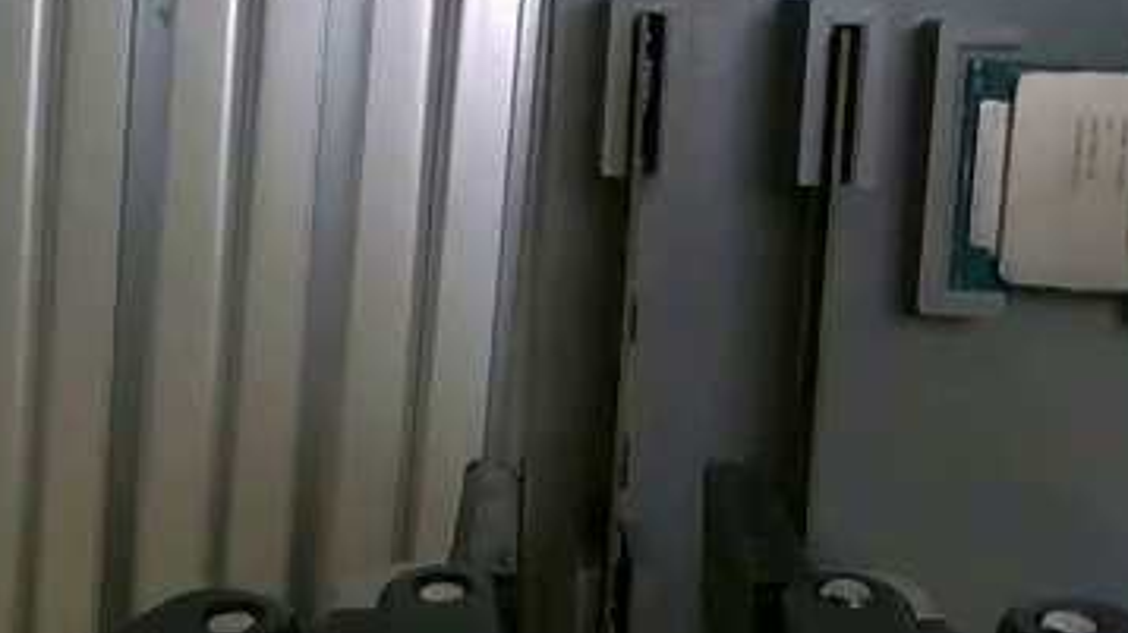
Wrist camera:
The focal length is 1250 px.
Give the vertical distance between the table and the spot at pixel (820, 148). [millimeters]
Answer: It's 28 millimeters up.
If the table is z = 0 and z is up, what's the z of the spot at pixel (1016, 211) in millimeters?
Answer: Its height is 20 millimeters.
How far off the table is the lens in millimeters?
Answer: It's 254 millimeters up.
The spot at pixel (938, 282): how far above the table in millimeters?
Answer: It's 16 millimeters up.
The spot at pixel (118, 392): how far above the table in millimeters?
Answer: It's 0 millimeters up.
